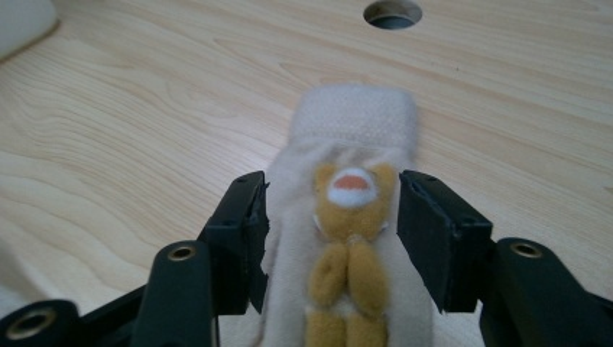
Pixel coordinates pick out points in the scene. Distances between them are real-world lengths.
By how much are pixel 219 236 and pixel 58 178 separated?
20.2cm

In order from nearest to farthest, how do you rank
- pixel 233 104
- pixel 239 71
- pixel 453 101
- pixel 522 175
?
pixel 522 175 → pixel 453 101 → pixel 233 104 → pixel 239 71

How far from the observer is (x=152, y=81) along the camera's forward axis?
25.5cm

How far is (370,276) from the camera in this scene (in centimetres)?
13.3

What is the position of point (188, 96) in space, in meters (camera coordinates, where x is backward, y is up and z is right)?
(-0.241, 0.059, -0.090)

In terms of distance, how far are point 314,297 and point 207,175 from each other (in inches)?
4.09

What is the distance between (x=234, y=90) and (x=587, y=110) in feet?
0.770

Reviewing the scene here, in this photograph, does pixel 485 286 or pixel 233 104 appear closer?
pixel 485 286

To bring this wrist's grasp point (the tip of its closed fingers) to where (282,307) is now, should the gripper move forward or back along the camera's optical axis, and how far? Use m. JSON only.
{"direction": "forward", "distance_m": 0.024}

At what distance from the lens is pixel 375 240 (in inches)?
5.76

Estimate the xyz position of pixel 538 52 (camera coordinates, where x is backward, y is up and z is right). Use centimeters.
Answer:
(-22.6, 8.8, 16.9)

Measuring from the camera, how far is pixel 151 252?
0.171 meters

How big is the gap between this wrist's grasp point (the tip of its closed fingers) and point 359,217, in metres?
0.035

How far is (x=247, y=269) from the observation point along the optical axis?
7.2 cm

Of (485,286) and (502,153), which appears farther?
(502,153)

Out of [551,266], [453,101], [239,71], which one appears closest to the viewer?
[551,266]

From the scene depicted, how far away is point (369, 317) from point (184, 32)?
0.286 m

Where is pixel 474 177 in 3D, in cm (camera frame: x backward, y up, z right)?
(-17.7, -0.2, 9.6)

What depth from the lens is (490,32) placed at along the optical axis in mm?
244

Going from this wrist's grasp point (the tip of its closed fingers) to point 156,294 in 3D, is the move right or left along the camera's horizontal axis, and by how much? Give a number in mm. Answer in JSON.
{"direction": "left", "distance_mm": 35}

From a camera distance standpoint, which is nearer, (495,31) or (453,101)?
(453,101)

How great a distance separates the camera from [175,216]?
7.19 inches

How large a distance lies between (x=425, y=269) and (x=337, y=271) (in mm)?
59

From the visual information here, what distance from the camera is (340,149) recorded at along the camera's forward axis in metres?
0.177

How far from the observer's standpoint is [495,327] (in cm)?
6.4

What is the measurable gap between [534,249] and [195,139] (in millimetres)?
197

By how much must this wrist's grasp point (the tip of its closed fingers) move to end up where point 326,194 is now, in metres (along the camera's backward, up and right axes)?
(-0.037, -0.003, 0.001)
